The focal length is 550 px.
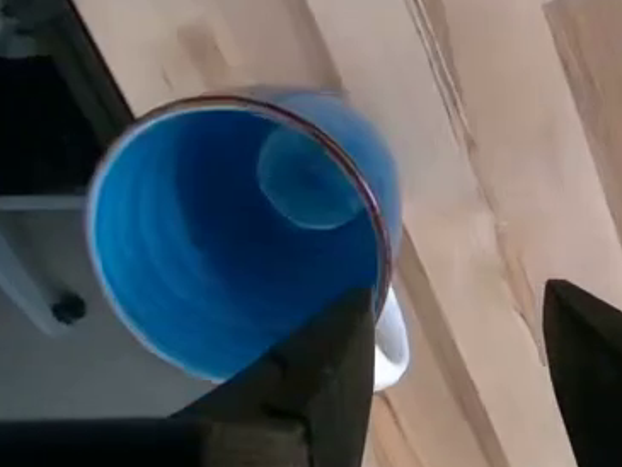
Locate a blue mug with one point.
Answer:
[236,227]

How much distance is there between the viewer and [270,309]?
20.9cm

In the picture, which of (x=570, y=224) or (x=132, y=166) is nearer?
(x=132, y=166)

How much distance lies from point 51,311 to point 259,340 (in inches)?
6.70

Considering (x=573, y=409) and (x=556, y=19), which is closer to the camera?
(x=573, y=409)

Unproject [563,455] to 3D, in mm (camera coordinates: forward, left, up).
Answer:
(271, -130, -116)

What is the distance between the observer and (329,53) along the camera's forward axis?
23.4 cm

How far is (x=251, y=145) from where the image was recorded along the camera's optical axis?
251 mm

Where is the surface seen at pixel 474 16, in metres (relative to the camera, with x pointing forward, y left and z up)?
(0.214, -0.066, 0.089)

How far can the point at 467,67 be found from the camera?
0.725 ft

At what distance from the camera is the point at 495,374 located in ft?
0.870

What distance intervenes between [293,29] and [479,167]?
0.099 metres

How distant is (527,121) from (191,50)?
148 millimetres

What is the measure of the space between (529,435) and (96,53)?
0.276 metres

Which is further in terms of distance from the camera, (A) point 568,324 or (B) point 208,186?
(B) point 208,186

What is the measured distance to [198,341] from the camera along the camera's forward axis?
0.618 feet

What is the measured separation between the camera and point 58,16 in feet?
0.840

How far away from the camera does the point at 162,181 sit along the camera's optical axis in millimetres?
196
